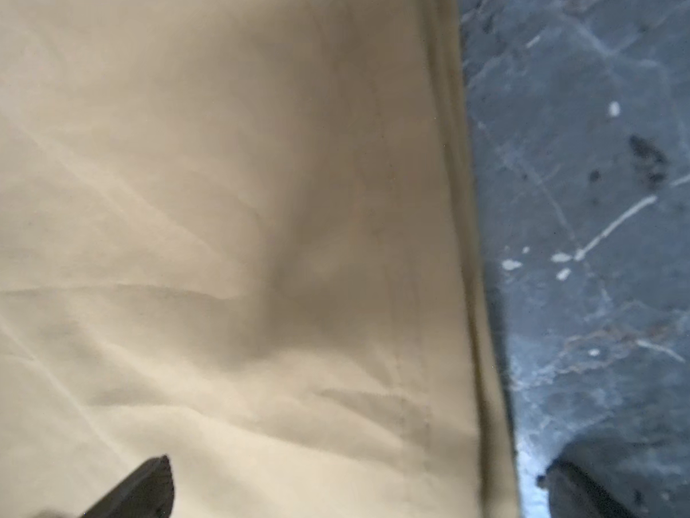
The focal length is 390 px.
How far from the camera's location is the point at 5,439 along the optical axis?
0.167m

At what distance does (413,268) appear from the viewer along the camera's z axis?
98 mm

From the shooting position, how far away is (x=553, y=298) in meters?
0.086

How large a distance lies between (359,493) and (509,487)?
4.3 centimetres

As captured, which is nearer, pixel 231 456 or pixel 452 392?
pixel 452 392

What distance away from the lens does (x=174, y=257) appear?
0.359ft

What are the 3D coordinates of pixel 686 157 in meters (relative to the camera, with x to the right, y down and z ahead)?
(0.065, -0.018, 0.070)

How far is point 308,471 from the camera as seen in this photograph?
116 mm

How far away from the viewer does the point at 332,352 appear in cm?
10.9

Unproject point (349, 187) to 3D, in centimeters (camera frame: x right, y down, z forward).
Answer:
(0.1, -1.7, 9.7)

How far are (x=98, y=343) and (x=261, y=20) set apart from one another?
0.104 meters

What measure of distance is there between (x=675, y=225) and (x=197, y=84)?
0.354 feet

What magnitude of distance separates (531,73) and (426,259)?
44mm

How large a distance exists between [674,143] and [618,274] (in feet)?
0.084

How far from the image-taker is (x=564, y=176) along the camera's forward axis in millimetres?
79

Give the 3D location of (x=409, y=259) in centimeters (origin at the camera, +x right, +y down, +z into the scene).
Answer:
(1.6, 0.0, 9.8)

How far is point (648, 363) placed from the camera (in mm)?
80

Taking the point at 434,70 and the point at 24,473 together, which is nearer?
the point at 434,70

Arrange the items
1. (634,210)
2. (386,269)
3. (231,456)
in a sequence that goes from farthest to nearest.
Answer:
1. (231,456)
2. (386,269)
3. (634,210)

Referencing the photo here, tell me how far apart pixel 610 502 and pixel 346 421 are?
2.53 inches

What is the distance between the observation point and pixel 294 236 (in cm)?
10.2

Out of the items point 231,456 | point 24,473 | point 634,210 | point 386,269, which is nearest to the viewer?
point 634,210
